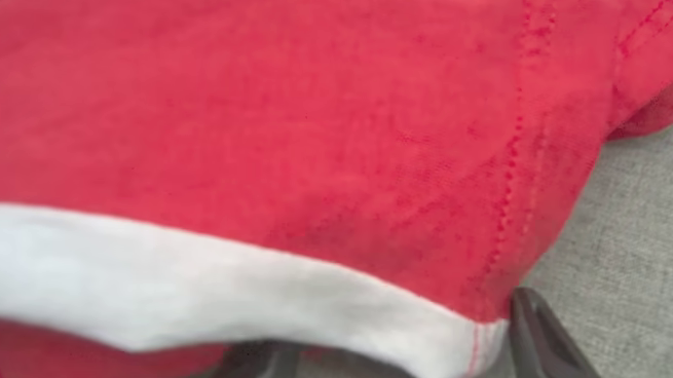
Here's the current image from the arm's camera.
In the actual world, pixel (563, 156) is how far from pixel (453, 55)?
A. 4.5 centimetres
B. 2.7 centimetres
B
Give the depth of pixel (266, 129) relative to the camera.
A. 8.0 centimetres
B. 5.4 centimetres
A
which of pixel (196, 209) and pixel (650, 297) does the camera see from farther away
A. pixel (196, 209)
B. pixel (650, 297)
B
